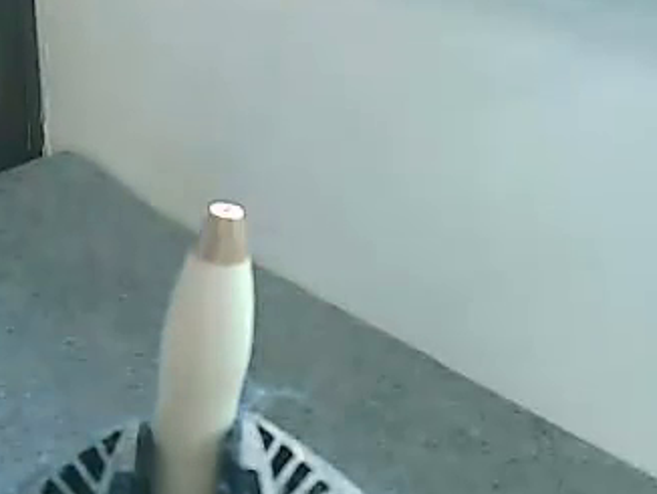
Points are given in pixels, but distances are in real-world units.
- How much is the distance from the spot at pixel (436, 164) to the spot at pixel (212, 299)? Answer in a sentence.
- distance from the spot at pixel (436, 164) to the spot at pixel (212, 299) is roughly 41.2cm
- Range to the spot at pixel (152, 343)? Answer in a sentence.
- The distance between the camera and the spot at pixel (152, 343) comes out to 54.9cm.
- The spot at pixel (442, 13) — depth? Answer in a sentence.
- Along the camera's viewing axis, the spot at pixel (442, 13) is 47.9cm out.
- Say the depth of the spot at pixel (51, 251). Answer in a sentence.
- The spot at pixel (51, 251) lies at roughly 63.3cm from the camera.
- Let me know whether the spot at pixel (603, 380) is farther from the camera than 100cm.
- no
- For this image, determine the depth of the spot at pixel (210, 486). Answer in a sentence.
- In this image, the depth of the spot at pixel (210, 486) is roughly 12.7cm.
